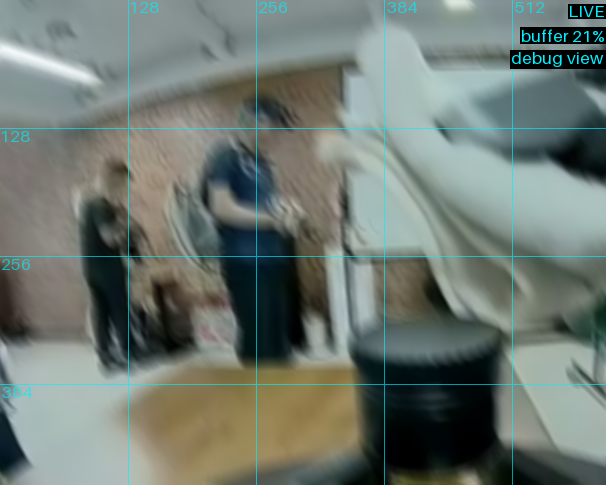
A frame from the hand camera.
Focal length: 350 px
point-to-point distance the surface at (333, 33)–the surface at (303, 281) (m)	2.25
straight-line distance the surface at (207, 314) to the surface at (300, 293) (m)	0.79
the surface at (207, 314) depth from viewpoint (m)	3.03
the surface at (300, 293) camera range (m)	3.09
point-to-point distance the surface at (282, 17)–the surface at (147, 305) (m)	2.88
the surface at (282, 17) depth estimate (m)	3.10
